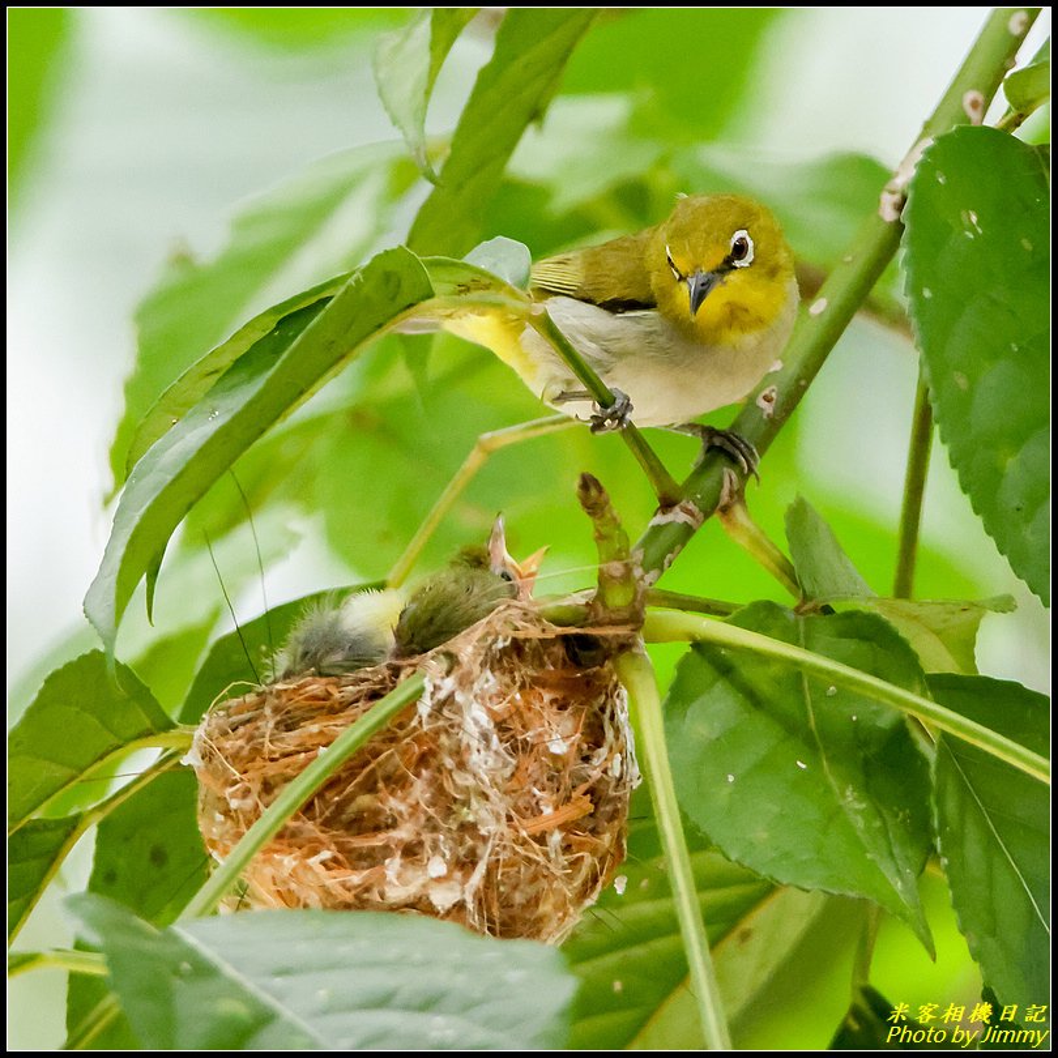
[request] What's the camera's distance to the nest at pixel column 439, row 784? Tell me briefly.
[reply] Roughly 233 mm from the viewpoint.
[request] what is distance of the green stem at pixel column 840, row 286 to the camera
Tell me briefly.
[reply] About 233 mm.
[request] How distant is the nest at pixel column 439, row 784 from the green stem at pixel column 840, row 286? Tell me briefly.
[reply] 78 mm
